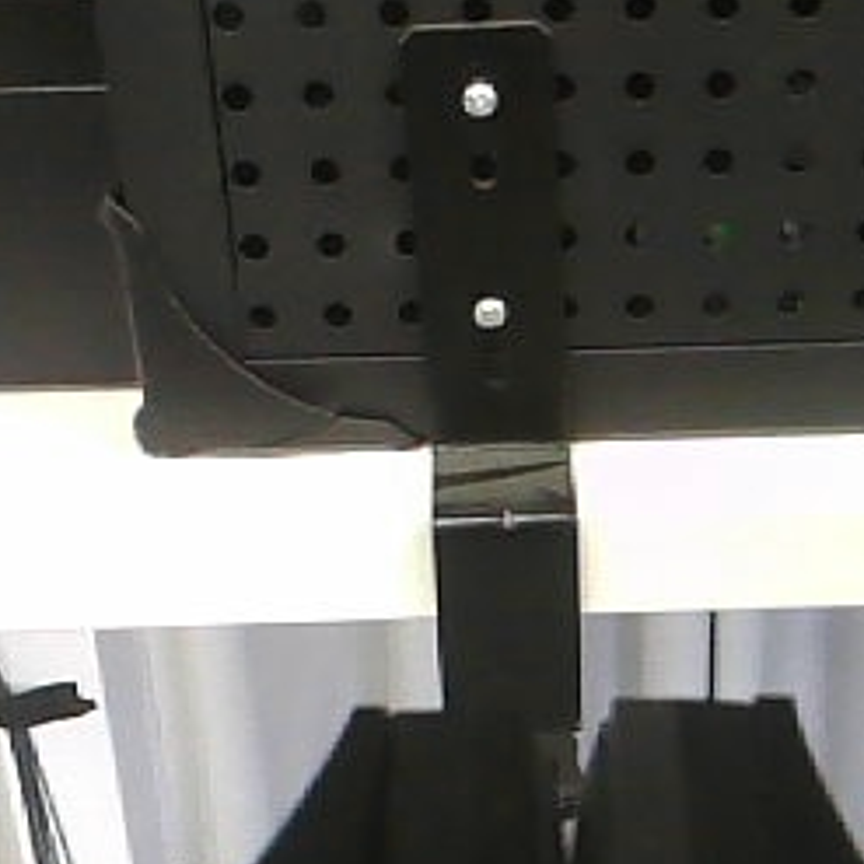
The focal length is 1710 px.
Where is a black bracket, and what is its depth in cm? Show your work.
Location: (473, 82)
Endpoints: (431, 385), (561, 379)
Apparent span = sqrt((561 - 431)^2 + (385 - 379)^2) = 130 px
Actual span: about 2.8 cm
Depth = focal length * actual span / apparent span = 1710 * 2.8 / 130 = 36.8 cm
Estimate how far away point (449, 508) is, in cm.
35.2
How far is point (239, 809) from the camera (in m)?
1.299
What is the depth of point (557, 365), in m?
0.364
